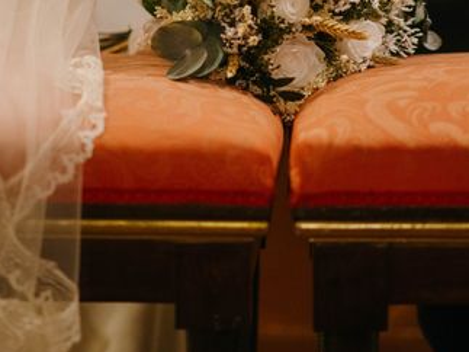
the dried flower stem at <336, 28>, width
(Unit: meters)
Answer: 0.015 m.
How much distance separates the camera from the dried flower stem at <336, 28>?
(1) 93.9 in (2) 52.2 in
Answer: 2
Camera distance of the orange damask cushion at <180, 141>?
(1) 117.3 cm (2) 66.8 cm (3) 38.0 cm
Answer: 1
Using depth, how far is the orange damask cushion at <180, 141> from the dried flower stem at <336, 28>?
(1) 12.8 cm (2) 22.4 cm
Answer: 2
